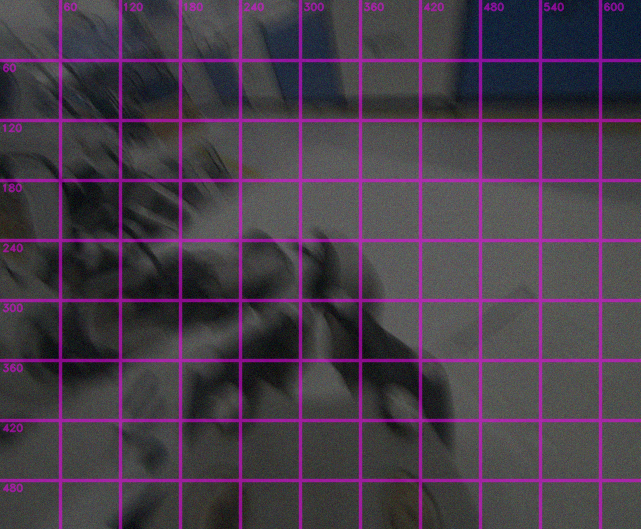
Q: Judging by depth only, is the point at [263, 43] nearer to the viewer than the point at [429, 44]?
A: nope
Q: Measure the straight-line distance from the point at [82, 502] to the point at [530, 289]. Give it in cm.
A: 91.9 cm
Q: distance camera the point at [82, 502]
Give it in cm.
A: 45.0 cm
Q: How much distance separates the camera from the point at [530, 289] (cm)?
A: 25.4 cm
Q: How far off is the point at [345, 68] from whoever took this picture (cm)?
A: 240.3 cm
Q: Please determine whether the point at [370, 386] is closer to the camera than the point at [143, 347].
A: yep
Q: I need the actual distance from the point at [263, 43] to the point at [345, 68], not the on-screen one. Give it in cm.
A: 136.5 cm
